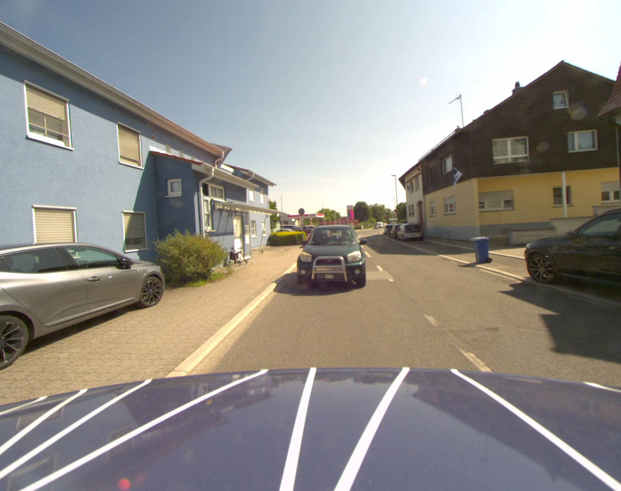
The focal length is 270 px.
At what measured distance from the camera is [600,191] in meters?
17.0

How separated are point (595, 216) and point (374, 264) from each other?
38.7 ft

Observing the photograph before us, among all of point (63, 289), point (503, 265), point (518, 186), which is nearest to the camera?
point (63, 289)

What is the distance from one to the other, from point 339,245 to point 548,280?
5.31m

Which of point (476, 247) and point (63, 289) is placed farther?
point (476, 247)

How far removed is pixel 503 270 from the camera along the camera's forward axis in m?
9.05

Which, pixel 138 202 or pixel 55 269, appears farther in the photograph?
pixel 138 202

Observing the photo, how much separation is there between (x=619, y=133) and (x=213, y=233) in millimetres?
14084

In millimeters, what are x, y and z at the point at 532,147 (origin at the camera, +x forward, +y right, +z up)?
(16738, 13903, 6148)

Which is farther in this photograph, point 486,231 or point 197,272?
point 486,231

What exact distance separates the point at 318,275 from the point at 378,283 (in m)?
2.27

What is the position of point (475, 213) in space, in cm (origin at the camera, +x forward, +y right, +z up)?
(1765, 1070, 209)

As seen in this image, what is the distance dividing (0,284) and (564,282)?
9448 millimetres

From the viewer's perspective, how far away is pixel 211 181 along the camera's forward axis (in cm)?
1099

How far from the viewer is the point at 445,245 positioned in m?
18.0

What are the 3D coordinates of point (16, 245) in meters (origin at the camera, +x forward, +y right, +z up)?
(5.85, -6.18, 0.01)

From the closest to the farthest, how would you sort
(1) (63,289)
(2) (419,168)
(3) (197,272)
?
(1) (63,289) → (3) (197,272) → (2) (419,168)

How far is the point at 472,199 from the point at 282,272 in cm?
1437

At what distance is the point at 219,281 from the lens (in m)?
9.02

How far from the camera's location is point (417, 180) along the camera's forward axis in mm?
29864

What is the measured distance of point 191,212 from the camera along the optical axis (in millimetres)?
9667

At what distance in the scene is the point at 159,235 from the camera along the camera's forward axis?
9926mm

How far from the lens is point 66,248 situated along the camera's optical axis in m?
6.89
